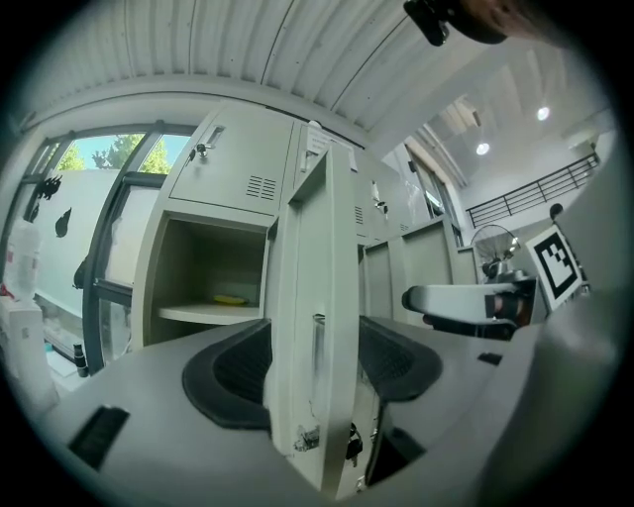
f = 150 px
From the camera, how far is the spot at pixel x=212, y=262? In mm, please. 551 millimetres.
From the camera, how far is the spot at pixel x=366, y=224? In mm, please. 484 millimetres.
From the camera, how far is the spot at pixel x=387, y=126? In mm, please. 1165 millimetres.
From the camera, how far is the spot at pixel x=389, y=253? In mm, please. 362 millimetres.
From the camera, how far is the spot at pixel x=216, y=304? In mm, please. 434 millimetres.
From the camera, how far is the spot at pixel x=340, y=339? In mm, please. 79 millimetres.
